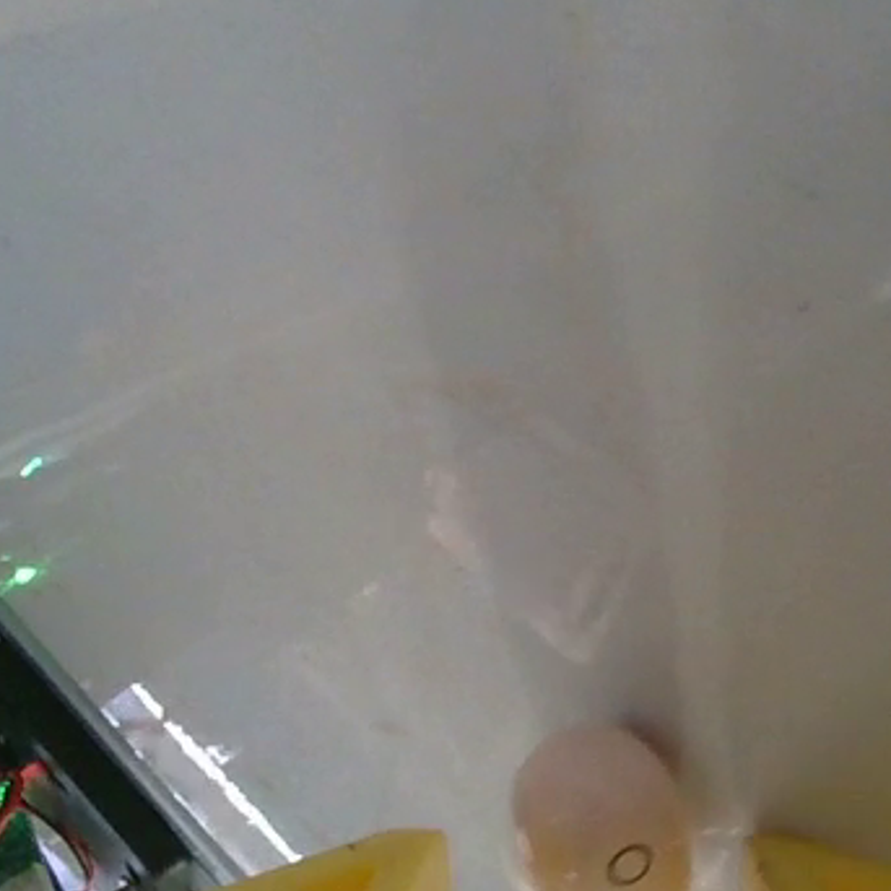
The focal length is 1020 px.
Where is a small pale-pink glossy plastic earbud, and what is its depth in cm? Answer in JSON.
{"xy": [601, 816], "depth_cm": 8.7}
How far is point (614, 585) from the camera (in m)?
0.09
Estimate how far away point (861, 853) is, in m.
0.08
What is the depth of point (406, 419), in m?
0.09
